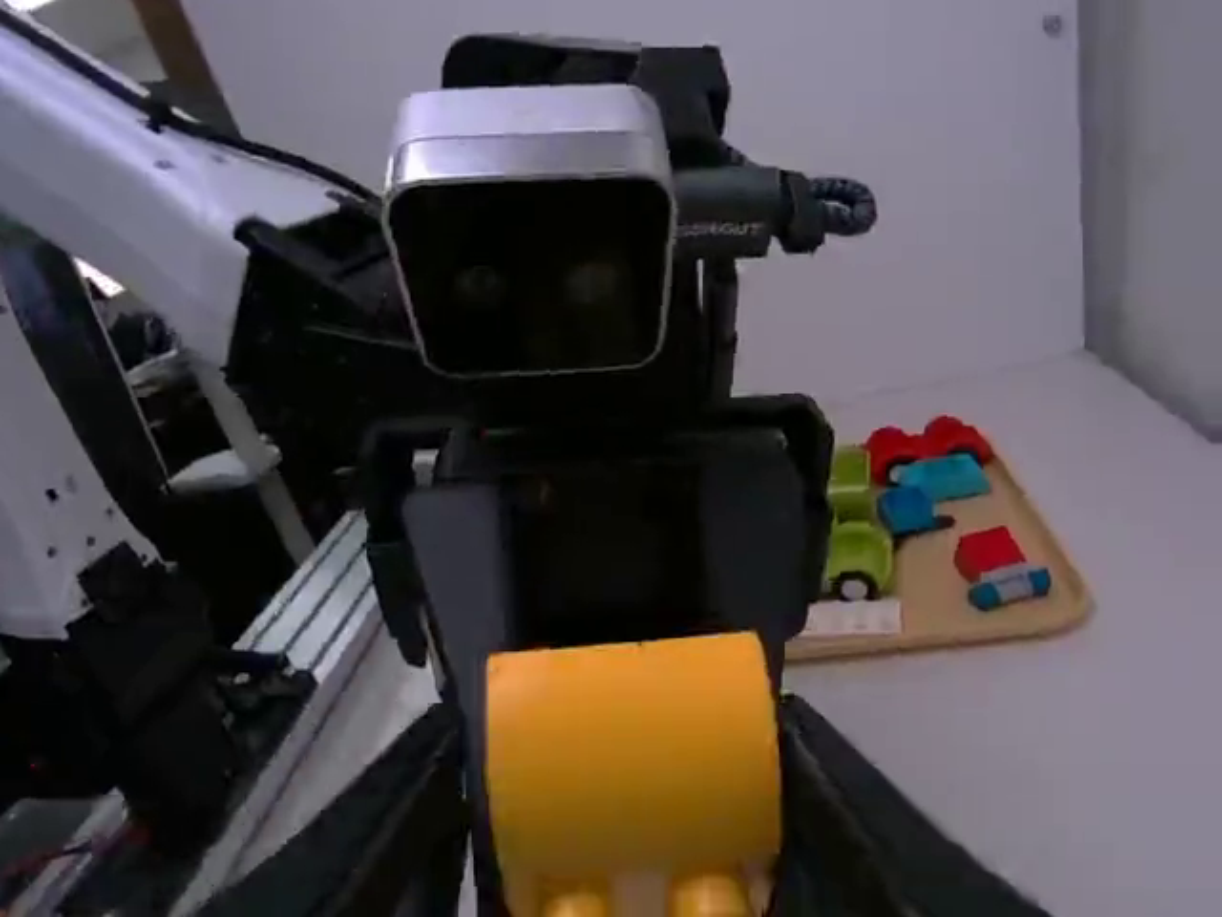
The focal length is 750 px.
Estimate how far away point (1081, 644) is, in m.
0.43
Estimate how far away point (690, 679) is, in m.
0.08
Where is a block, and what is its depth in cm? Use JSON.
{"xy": [634, 736], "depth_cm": 7.9}
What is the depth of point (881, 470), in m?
0.62
